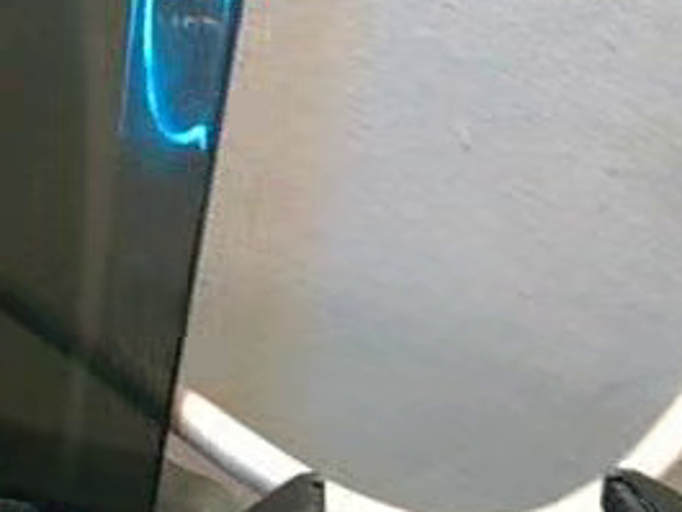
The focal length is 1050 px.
What's the z-distance of the spot at (567,304) from the camera? I need it in metres. Number only.
0.48

How far away from the viewer does the spot at (461,322) sit? I need it in metres. Number only.
0.48

Estimate how far from the lens the spot at (590,284) is. I need it in metres. Number only.
0.48

Please tell me the depth of the spot at (9,99) as seen from the camera. I need it in metres. Number only.
0.32

How much distance separates the camera from the spot at (616,124)? I need it in metres. Number only.
0.47

If I'm looking through this camera, how far away is the spot at (91,150)? I need it in metres. Number only.
0.32

